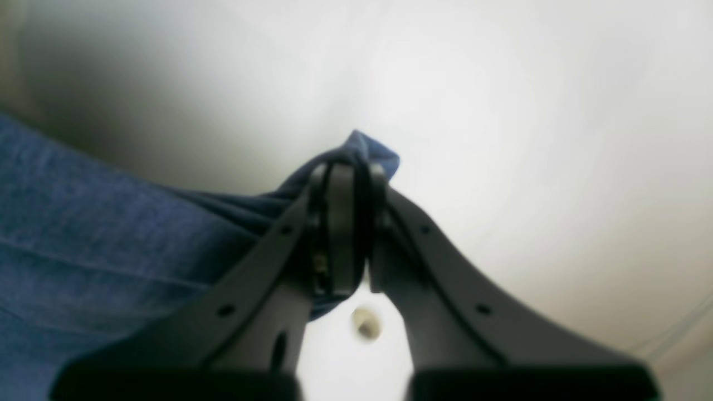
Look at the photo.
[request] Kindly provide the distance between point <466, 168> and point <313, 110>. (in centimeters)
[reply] approximately 25.0 centimetres
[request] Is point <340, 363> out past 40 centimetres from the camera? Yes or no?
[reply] yes
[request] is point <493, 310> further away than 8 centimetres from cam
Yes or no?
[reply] no
